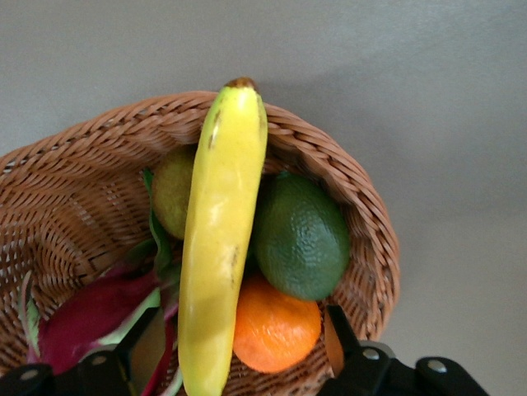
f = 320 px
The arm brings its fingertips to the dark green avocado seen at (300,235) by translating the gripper 0.03 m to the right, 0.03 m up and 0.03 m forward.
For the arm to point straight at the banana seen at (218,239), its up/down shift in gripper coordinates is 0.04 m up.
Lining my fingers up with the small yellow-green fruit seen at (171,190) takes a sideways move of 0.05 m to the left.
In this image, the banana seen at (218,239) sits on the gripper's left.
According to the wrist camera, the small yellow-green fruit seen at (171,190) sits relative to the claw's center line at 0.06 m up.
